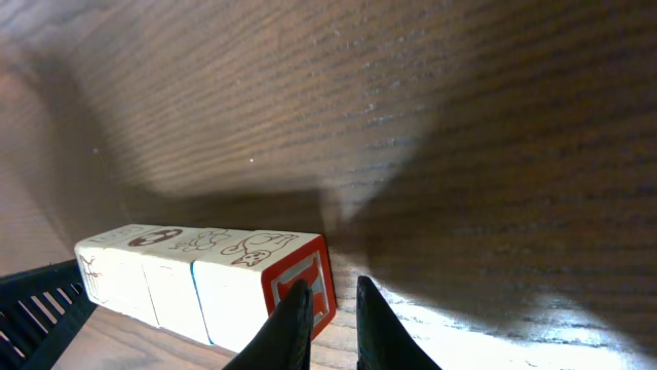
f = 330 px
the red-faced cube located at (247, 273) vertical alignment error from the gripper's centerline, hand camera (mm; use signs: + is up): +12
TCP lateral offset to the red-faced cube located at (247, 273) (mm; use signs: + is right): -21
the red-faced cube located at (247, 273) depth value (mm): 90
